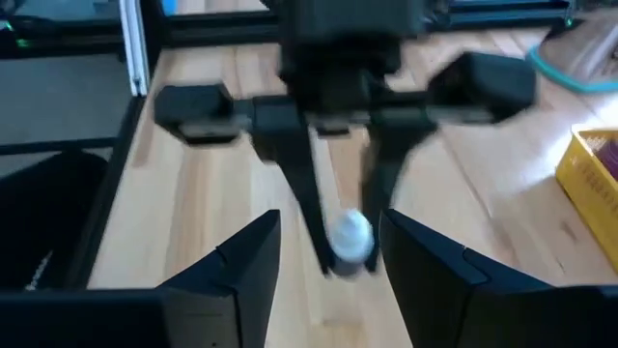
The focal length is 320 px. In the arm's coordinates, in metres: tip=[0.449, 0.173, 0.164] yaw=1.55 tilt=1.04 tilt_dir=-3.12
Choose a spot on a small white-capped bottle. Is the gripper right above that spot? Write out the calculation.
Small white-capped bottle: at (351, 233)
Going straight down, the gripper lands at: (334, 337)
Offset right in the picture ≈ 0.008 m
Offset up in the picture ≈ 0.011 m
Picture right, in the arm's axes = (cos(yaw), sin(yaw)) = (cos(1.55), sin(1.55)) = (0.021, 1.000)
Picture up, in the arm's axes = (-sin(yaw), cos(yaw)) = (-1.000, 0.021)
Move = offset right * picture right + offset up * picture up = 0.008 * (0.021, 1.000) + 0.011 * (-1.000, 0.021) = (-0.011, 0.008) m
Target = tip + move = (0.449, 0.173) + (-0.011, 0.008) = (0.438, 0.181) m
Length of the move = sqrt((-0.011)^2 + 0.008^2) = 0.014 m
Lined up (within 0.02 m)? 0.014 < 0.02, so yes
